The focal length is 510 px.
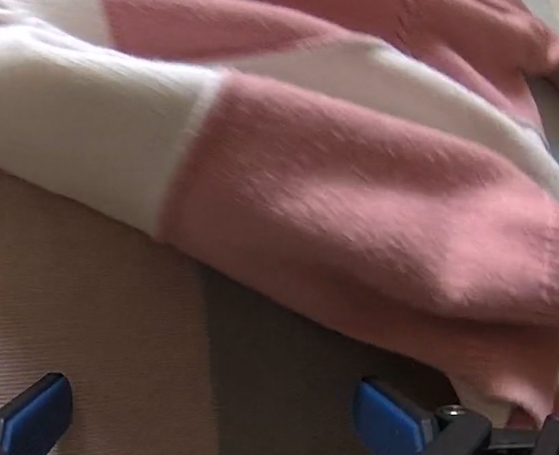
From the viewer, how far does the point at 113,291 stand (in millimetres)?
165

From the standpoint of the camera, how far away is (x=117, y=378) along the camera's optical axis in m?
0.154

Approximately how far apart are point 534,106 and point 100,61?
279 mm

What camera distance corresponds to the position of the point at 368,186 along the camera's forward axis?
5.90 inches

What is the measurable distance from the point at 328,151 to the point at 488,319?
75 millimetres

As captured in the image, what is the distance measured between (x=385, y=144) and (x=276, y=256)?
4.8 centimetres

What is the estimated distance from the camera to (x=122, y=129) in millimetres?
135

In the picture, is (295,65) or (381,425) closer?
(381,425)

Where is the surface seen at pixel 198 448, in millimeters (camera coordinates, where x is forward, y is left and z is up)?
(156, 26, -73)

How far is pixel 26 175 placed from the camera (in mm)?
152

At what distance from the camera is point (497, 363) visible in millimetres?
160

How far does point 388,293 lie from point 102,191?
0.092m

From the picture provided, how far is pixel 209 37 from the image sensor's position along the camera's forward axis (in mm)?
203

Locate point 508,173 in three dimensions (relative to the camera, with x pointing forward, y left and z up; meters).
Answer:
(0.170, -0.083, 0.020)

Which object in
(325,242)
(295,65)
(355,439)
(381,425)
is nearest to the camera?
(381,425)

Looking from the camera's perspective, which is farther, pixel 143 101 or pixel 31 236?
pixel 31 236

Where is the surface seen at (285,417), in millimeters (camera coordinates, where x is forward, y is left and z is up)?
(173, -3, -67)

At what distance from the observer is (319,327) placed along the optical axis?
19.2cm

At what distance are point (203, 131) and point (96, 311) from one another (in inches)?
2.82

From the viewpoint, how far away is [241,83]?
135 millimetres

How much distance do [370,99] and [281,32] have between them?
1.88 inches

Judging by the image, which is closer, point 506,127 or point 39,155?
point 39,155

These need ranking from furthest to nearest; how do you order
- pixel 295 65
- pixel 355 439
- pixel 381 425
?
pixel 295 65, pixel 355 439, pixel 381 425
